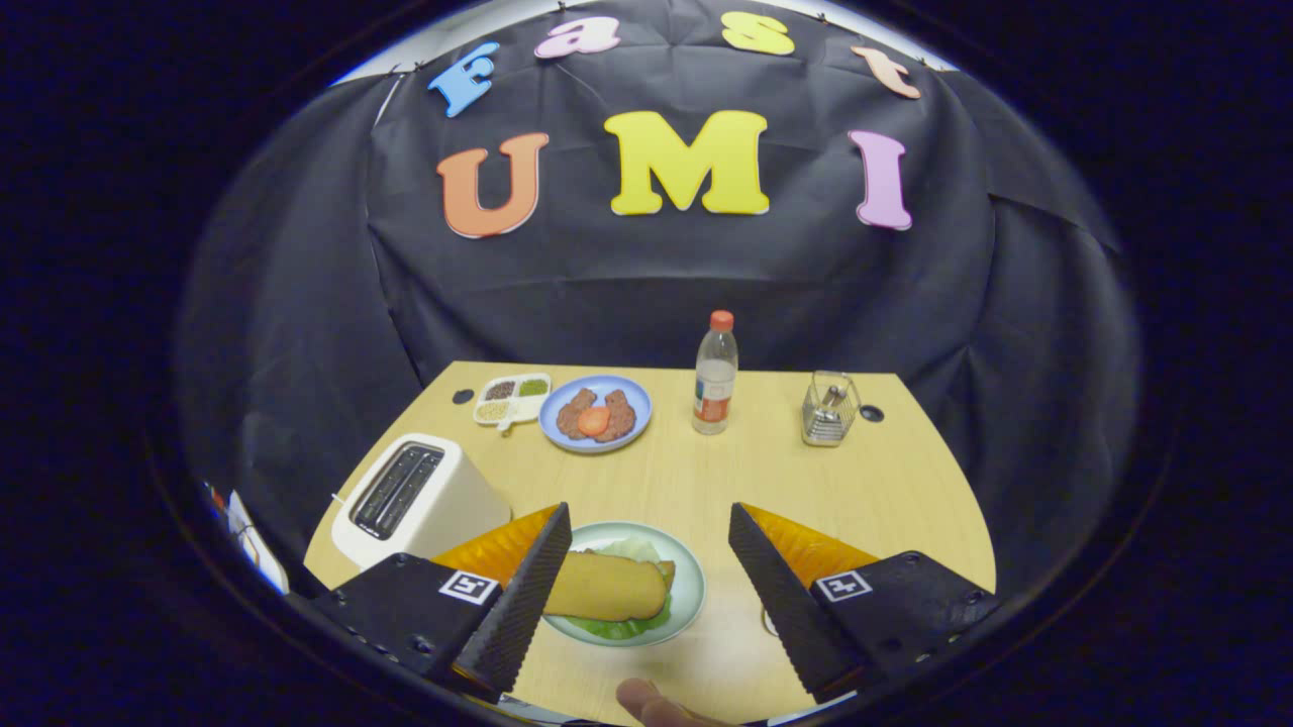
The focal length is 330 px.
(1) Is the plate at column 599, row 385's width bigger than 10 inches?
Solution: No
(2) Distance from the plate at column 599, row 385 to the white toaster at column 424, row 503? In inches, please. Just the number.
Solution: 17.5
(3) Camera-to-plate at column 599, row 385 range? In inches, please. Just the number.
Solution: 25.4
